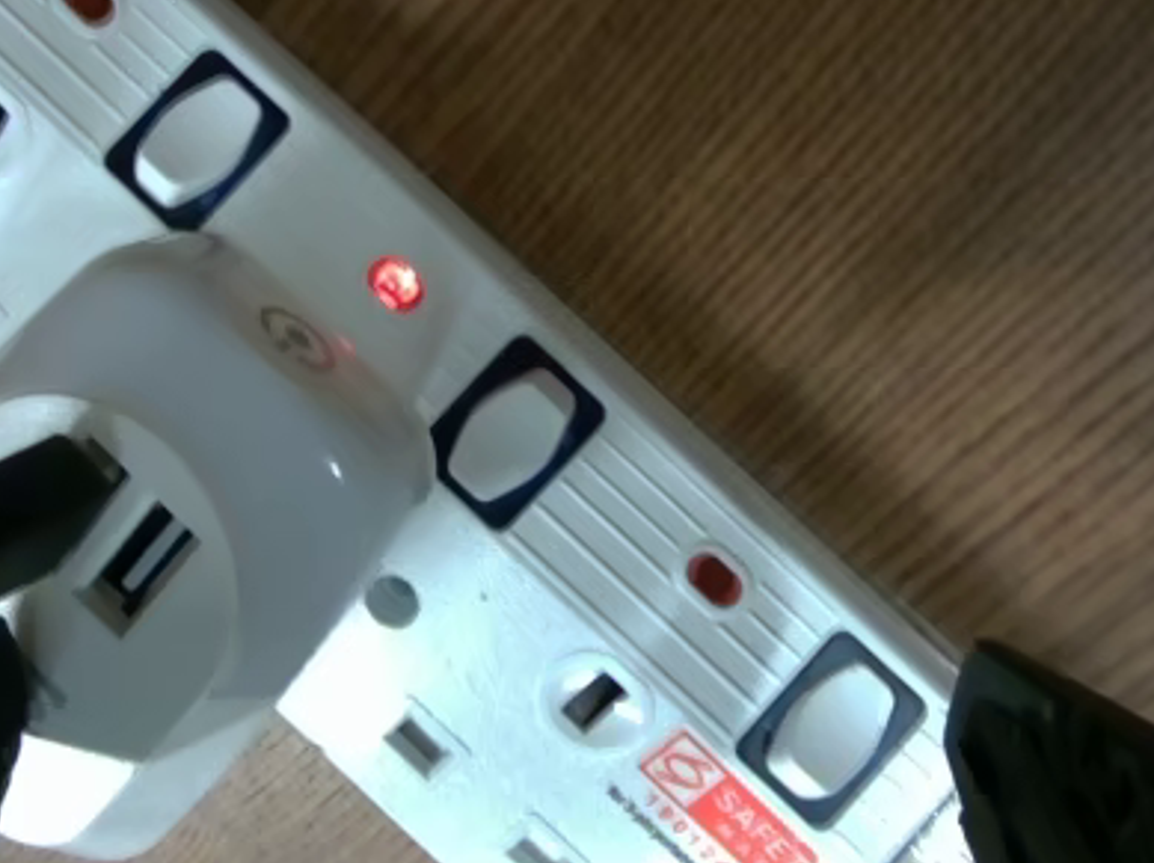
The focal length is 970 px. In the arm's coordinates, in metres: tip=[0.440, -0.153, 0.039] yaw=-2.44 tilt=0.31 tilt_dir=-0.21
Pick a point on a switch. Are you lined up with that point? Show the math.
Switch: pixel (508, 437)
Where the gripper would land: (529, 572)
Offset right in the picture ≈ -0.003 m
Offset up in the picture ≈ 0.017 m
Picture right, in the arm's axes = (cos(yaw), sin(yaw)) = (cos(-2.44), sin(-2.44)) = (-0.764, -0.645)
Picture up, in the arm's axes = (-sin(yaw), cos(yaw)) = (0.645, -0.764)
Move = offset right × picture right + offset up × picture up = -0.003 × (-0.764, -0.645) + 0.017 × (0.645, -0.764) = (0.013, -0.011) m
Target = tip + move = (0.440, -0.153) + (0.013, -0.011) = (0.453, -0.164) m
Length of the move = √(0.013² + (-0.011)²) = 0.017 m
Lined up (within 0.02 m)? 0.017 < 0.02, so yes
